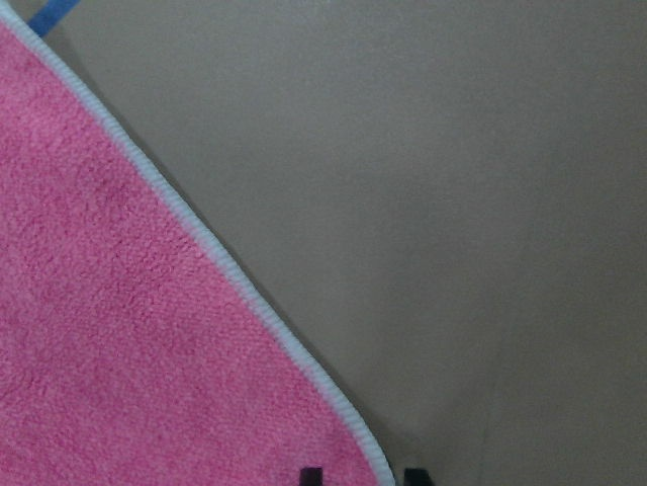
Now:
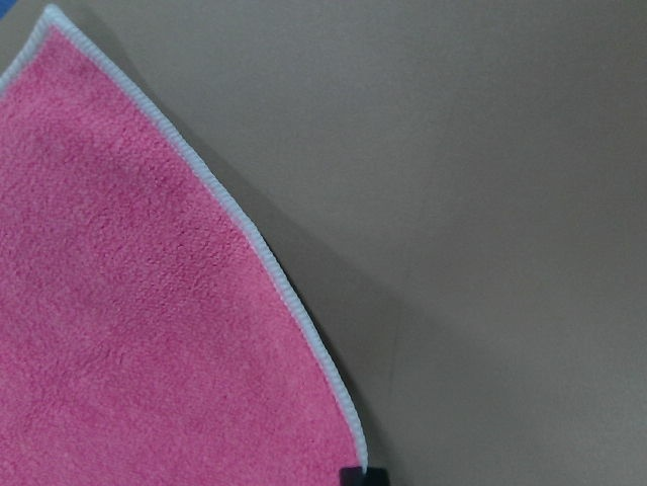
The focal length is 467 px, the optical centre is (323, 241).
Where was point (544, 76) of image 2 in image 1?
out of view
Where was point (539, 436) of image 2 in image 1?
out of view
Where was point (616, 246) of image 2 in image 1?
out of view
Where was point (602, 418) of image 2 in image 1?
out of view
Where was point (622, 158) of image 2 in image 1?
out of view
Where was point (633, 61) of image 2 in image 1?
out of view
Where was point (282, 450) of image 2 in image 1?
out of view
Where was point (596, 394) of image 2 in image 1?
out of view
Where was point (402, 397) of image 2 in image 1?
out of view
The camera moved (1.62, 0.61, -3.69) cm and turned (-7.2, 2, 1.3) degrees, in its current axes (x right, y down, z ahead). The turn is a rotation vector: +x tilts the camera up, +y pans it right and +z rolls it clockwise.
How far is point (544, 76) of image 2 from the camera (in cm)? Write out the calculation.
Same point in image 1: out of view, so can't triangulate
Estimated depth ≈ 18.0 cm
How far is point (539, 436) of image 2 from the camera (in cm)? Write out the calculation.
Same point in image 1: out of view, so can't triangulate
Estimated depth ≈ 19.7 cm
